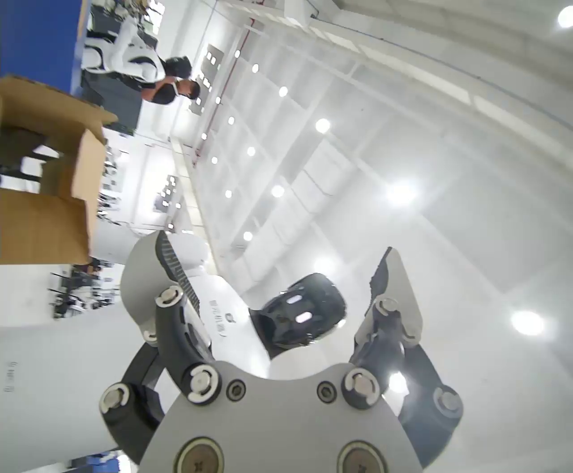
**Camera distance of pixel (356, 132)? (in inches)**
183.3 in

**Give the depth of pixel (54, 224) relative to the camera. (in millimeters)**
118 mm

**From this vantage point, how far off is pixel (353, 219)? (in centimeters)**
443.9 cm

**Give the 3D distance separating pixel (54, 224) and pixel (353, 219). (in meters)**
4.657 m

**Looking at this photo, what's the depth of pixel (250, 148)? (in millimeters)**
6500 mm

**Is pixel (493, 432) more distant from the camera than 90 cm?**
Yes

